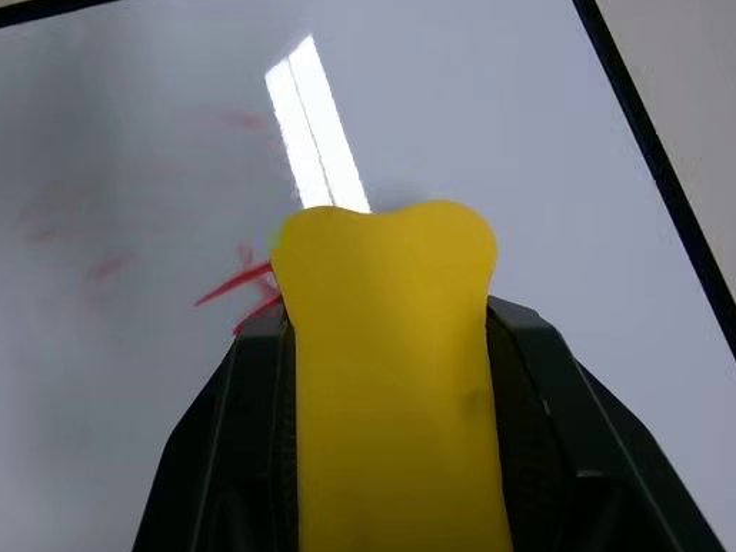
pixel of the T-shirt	can't see any T-shirt
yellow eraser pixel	(386, 399)
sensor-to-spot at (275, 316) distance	8.9 cm
